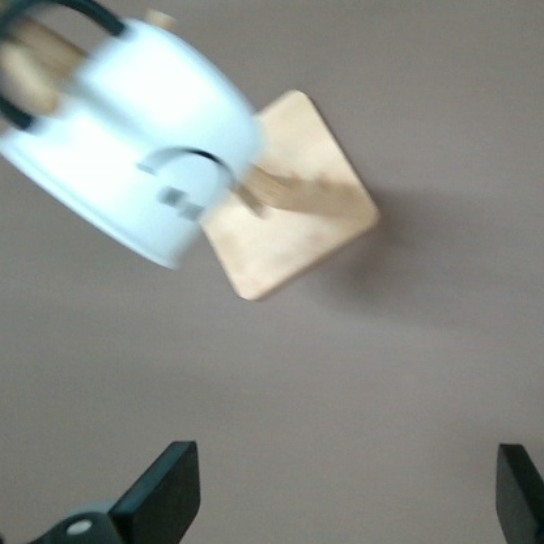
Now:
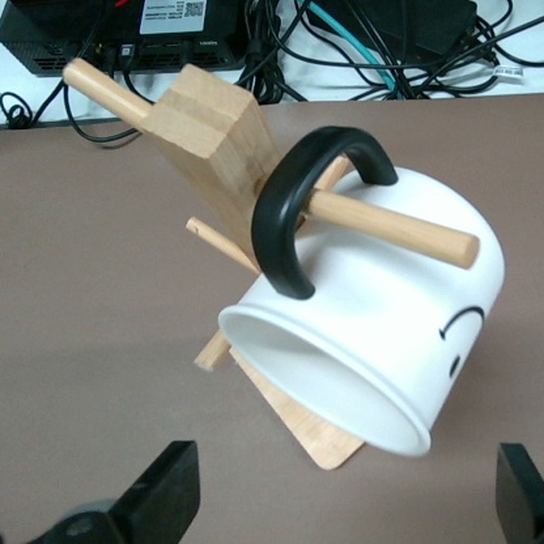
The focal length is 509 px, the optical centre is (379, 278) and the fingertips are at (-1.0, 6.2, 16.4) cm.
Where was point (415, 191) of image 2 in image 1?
[144, 45]
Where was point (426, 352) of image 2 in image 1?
[141, 189]
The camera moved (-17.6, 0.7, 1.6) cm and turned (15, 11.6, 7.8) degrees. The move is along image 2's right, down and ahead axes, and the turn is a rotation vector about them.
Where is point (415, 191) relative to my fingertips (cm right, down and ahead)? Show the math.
Same point in image 1: (144, 45)
Lens distortion: small
Corrected for the turn = (144, 45) rotated by (-15, -11.6, -7.8) degrees = (6, 215)
Shift in x = 6 - 415 = -409 px
Pixels from centre = 6 - 379 = -373 px
Depth = (focal length · move right - pixels from centre · move ahead) / shift = (509 · (-17.6) - (-373) · 1.6) / (-409) = (-8958.4 - (-596.8)) / (-409) = -8361.6 / (-409) = 20.4 cm
Right of the camera = (x - centre x) · depth / focal length = (415 - 379) · 20.4 / 509 = 1.4 cm
Down from the camera = (y - centre y) · depth / focal length = (191 - 278) · 20.4 / 509 = -3.5 cm
From the fingertips = (right, down, depth) - fingertips = (1.4, -3.5, 20.4) - (-1.0, 6.2, 16.4) = (2.4, -9.7, 4.0) cm
Between the fingers? no
